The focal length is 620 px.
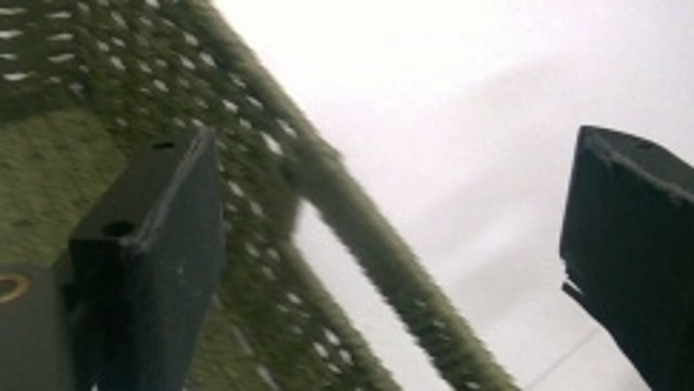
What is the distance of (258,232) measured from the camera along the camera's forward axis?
21.6cm

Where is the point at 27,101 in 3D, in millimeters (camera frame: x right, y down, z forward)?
(-146, -43, 286)

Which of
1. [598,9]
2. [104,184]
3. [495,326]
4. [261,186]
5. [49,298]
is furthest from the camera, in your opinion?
[598,9]

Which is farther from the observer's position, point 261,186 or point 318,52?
point 318,52

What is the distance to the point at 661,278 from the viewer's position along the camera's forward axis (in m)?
0.09

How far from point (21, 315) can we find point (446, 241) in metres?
0.28

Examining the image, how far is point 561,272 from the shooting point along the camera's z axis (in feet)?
1.14

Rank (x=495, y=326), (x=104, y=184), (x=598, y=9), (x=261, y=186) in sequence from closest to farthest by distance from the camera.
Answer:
(x=261, y=186) < (x=104, y=184) < (x=495, y=326) < (x=598, y=9)

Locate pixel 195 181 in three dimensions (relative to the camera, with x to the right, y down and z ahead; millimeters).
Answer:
(-24, -2, 99)

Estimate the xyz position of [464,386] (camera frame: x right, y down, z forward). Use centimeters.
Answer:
(3.0, 4.9, 15.7)

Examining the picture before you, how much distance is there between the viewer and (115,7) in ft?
0.78

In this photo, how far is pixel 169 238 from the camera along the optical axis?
0.282 feet

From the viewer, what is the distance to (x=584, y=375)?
310 millimetres

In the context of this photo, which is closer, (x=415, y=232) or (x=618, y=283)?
(x=618, y=283)

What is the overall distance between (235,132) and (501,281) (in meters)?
0.18

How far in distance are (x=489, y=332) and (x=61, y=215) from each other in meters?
0.20

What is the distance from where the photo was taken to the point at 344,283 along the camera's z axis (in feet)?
0.96

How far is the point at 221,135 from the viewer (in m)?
0.21

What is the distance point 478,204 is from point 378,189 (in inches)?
2.45

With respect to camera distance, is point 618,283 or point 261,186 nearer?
point 618,283

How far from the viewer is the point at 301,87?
0.36m

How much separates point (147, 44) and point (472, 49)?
27.1cm

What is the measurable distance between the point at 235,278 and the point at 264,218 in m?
0.04
